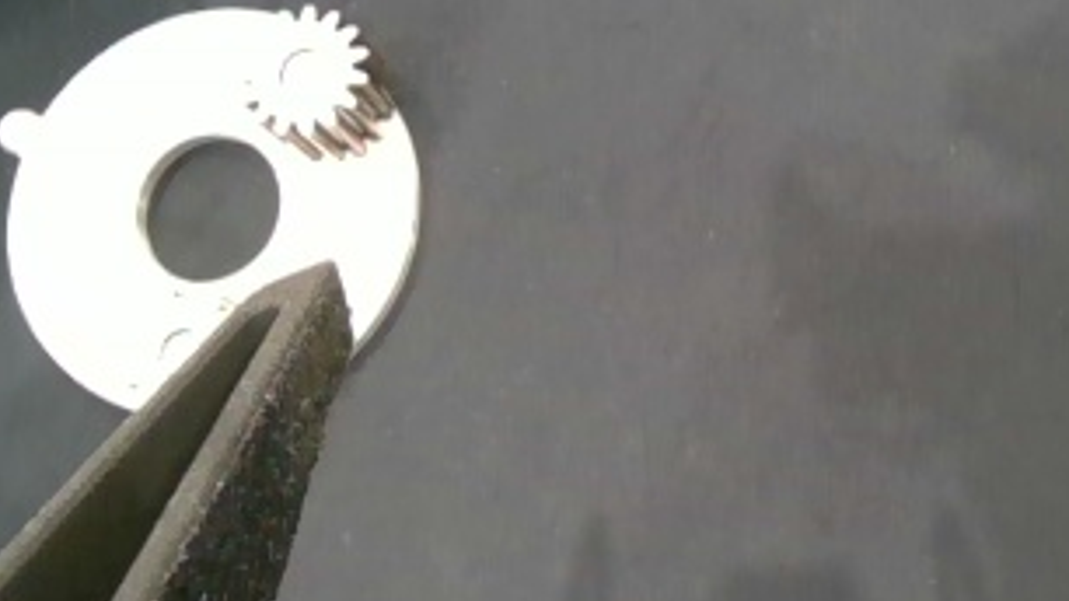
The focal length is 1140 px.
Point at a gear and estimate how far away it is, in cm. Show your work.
Position in the image: (323, 106)
Opposite edges: (273, 53), (383, 121)
Size in pixels = sqrt((383 - 273)^2 + (121 - 53)^2) = 129 px
Real size: about 4.2 cm
Depth = focal length * real size / size in pixels = 1140 * 4.2 / 129 = 37.1 cm
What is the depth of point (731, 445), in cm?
34.9
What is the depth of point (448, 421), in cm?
35.8
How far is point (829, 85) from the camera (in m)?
0.37
